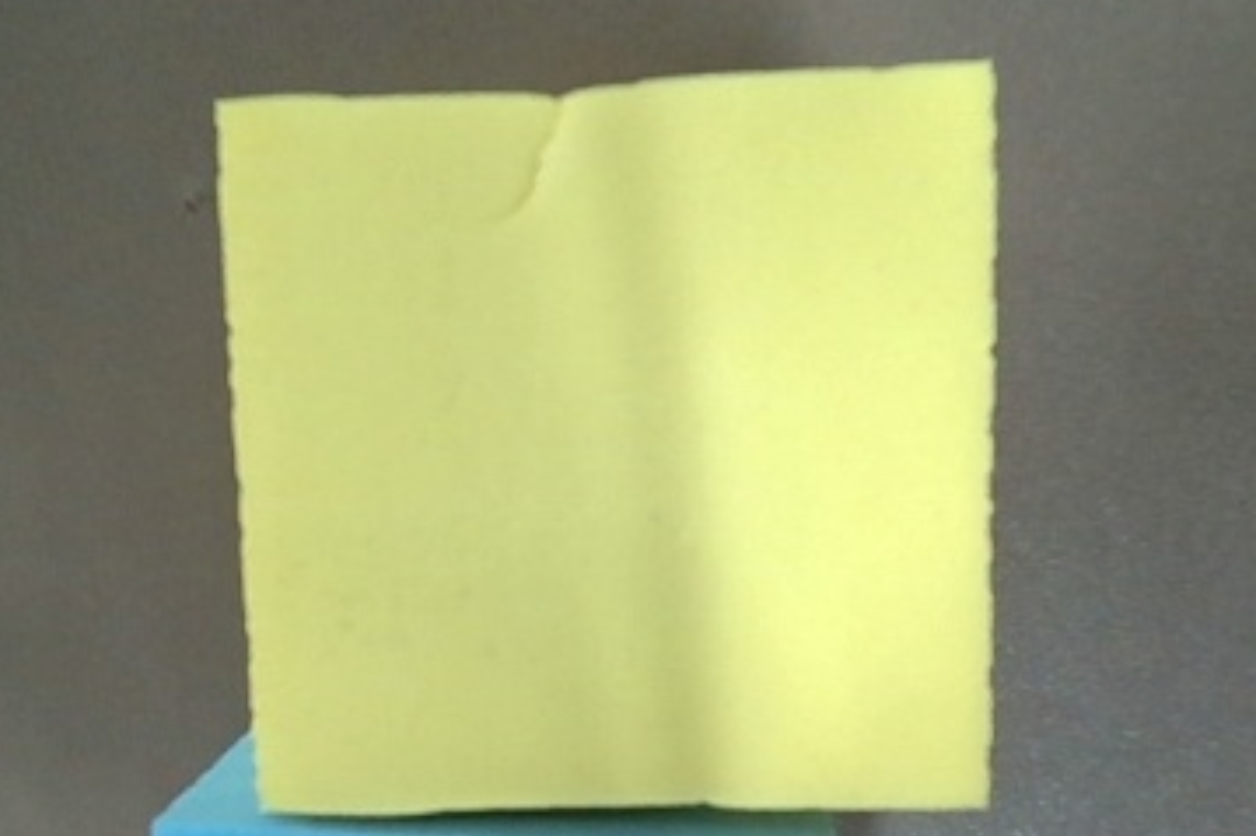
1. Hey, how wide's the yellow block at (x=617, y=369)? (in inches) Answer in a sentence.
The yellow block at (x=617, y=369) measures 2.3 inches across.
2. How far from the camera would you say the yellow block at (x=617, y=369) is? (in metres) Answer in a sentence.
Along the camera's viewing axis, the yellow block at (x=617, y=369) is 0.106 metres out.
